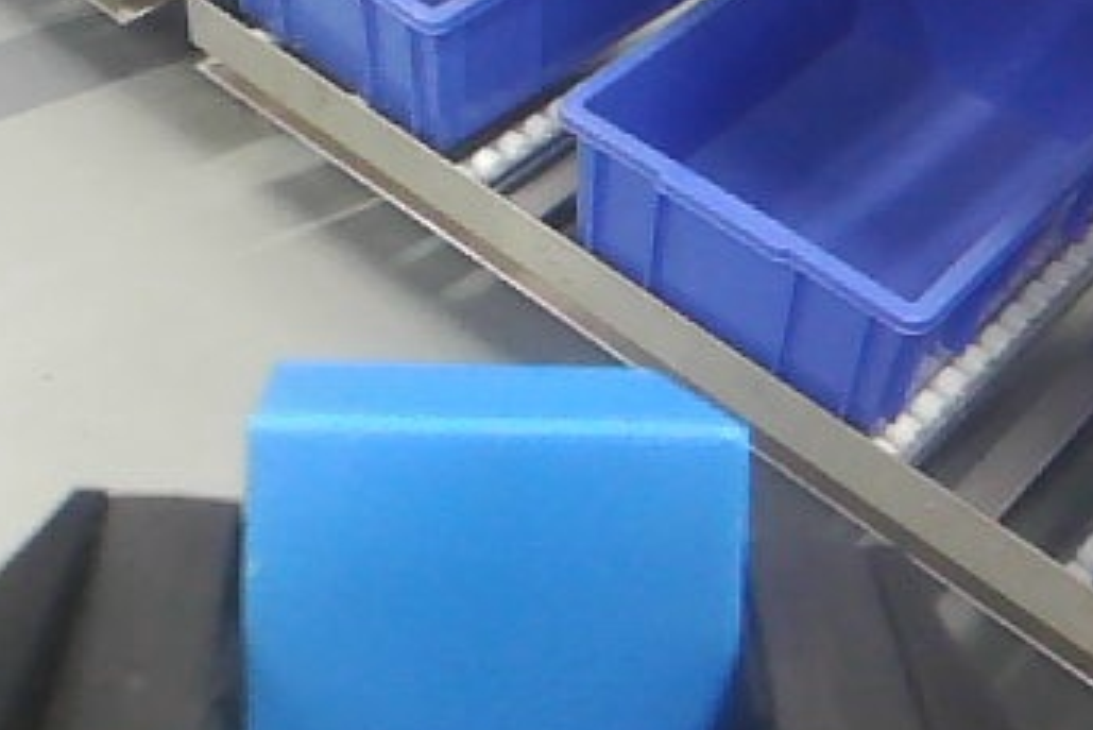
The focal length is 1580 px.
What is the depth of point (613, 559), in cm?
10.5
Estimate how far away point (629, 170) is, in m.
1.234
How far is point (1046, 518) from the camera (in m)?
1.252
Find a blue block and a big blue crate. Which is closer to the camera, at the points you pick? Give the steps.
Blue block: pixel (495, 569), depth ≈ 10.4 cm
Big blue crate: pixel (833, 164), depth ≈ 142.4 cm
Compare the depths: 10.4 < 142.4
Closer: blue block
